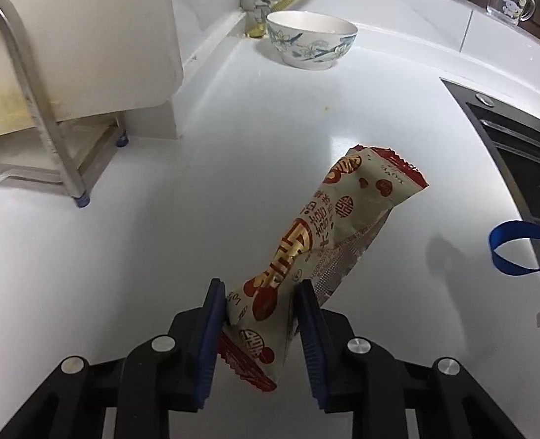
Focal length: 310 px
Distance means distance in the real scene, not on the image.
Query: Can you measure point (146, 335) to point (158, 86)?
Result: Roughly 12.7 centimeters
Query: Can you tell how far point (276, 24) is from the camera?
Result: Roughly 29.8 centimeters
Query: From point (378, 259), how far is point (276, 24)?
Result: Roughly 28.3 centimeters
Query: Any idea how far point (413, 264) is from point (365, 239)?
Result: Roughly 7.1 centimeters
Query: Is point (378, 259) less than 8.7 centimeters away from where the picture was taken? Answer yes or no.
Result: No
